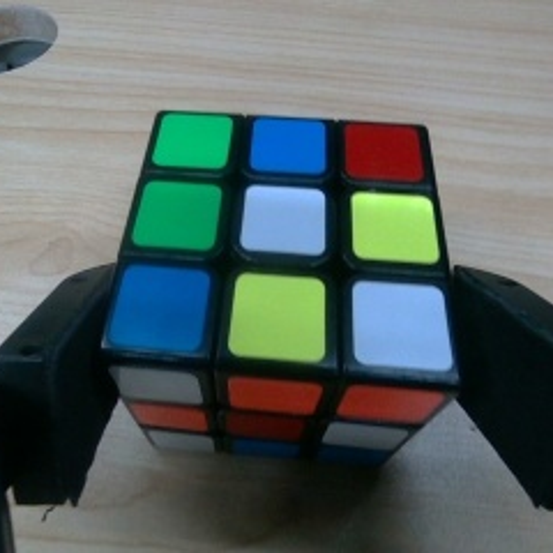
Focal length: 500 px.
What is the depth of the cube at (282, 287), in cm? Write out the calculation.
Physical span ~ 5.0 cm
Edges: (116, 276), (447, 299)
Span in pixels = sqrt((447 - 116)**2 + (299 - 276)**2) = 332 px
Distance from the camera = focal length * physical span / span in pixels = 500 * 5.0 / 332 = 7.5 cm
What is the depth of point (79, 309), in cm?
7.6
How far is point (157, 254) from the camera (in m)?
0.08
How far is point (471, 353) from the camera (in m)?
0.08
